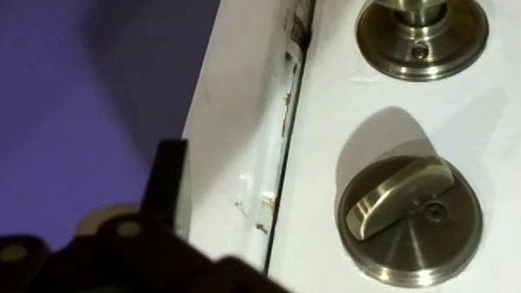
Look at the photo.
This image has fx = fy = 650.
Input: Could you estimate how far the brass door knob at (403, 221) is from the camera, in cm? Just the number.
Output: 27.9
